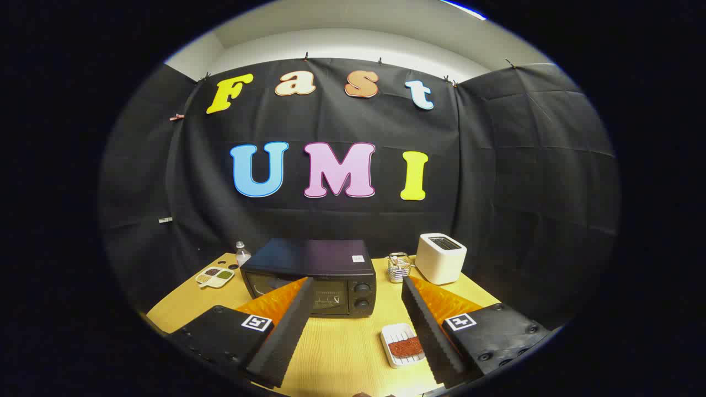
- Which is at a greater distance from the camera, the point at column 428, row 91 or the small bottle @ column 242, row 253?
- the point at column 428, row 91
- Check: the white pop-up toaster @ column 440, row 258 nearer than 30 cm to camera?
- no
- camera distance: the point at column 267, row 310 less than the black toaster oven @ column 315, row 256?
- yes
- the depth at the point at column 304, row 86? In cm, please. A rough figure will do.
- 79 cm
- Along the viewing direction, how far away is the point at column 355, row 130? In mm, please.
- 887 mm
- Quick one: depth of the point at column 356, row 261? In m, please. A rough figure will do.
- 0.43 m
